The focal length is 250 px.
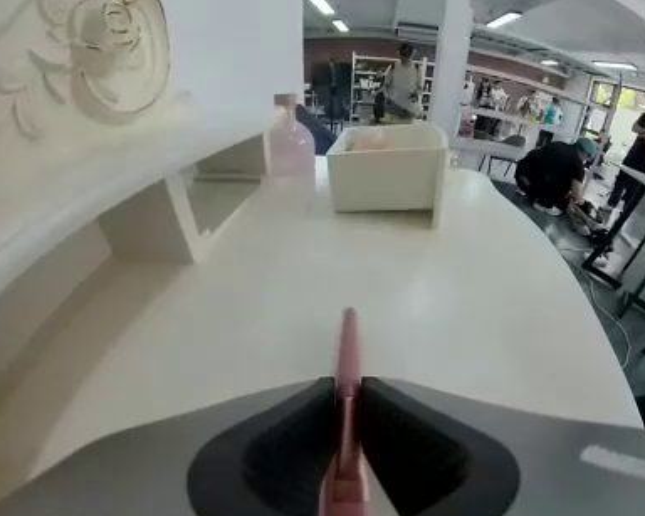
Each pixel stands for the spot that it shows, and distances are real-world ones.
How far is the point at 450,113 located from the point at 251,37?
93.59 inches

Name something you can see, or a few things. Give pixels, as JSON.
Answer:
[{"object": "pink makeup stick", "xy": [345, 342]}]

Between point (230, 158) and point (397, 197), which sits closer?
point (397, 197)

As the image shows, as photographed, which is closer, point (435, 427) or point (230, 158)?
point (435, 427)

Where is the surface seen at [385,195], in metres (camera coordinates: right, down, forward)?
(0.058, -0.058, 0.228)

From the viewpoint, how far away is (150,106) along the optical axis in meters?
0.202

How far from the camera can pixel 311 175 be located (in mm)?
313

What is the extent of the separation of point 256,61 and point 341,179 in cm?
45.2

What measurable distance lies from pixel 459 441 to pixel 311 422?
0.171 feet

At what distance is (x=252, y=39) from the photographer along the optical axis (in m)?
0.422

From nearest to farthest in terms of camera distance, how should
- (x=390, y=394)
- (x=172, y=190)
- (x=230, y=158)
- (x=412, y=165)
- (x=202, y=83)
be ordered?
(x=390, y=394), (x=172, y=190), (x=412, y=165), (x=230, y=158), (x=202, y=83)

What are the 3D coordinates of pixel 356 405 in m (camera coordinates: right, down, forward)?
(0.014, 0.061, 0.095)

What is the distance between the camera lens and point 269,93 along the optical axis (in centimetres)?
55.4

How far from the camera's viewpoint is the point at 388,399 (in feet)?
0.268

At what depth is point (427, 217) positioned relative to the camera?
0.225m

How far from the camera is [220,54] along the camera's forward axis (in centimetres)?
34.4

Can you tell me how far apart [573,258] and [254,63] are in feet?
7.216

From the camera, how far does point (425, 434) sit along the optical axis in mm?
63
